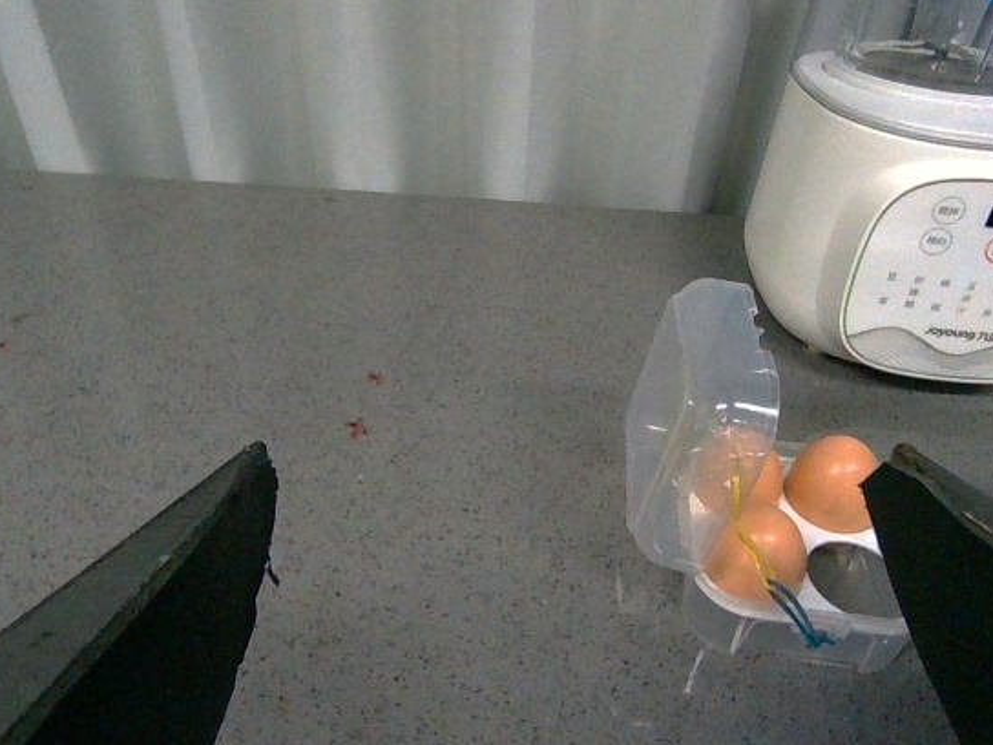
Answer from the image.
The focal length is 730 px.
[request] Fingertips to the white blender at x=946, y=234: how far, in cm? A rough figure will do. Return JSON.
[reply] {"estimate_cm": 39}
